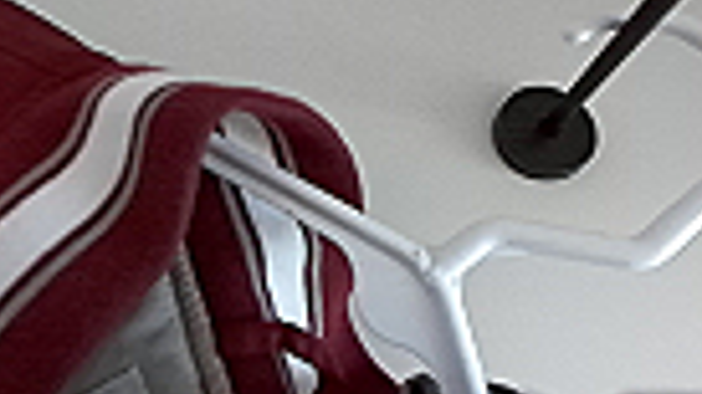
Camera-wise, the surface at column 545, row 17 or the surface at column 596, row 268, which is closer? Reply in plain English.

The surface at column 596, row 268 is closer.

Let me know the depth of the surface at column 555, row 360. I need it in cm. Reply in plain English.

18.9 cm from the camera.

Need depth of the surface at column 146, row 43 from the camera. I need it in cm. Reply in plain English.

Roughly 21.4 cm.

Estimate, in the real 3D scene, the distance from the surface at column 197, row 63 to the surface at column 555, row 360. I need it in cm. Reply in plain English.

I get 20.5 cm.

How far off is the surface at column 499, row 161 from whoever took this picture in cm? Reply in plain English.

Somewhere near 21.3 cm.

Depth estimate for the surface at column 612, row 232, please. I need it in cm. Reply in plain English.

20.6 cm from the camera.

How far into the scene is the surface at column 197, row 63, counting from the camera in cm? Reply in plain English.

Approximately 21.4 cm.

